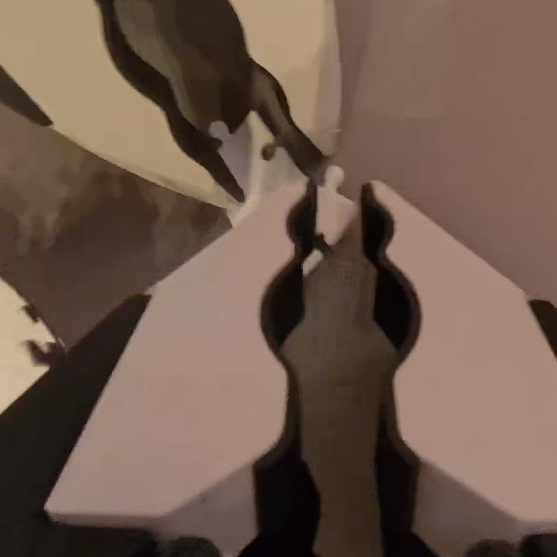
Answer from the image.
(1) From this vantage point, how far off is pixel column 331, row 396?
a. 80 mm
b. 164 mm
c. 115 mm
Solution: b.
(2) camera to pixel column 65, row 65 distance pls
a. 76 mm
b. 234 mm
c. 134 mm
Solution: c.
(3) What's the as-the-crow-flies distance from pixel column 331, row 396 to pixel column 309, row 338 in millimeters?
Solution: 17 mm
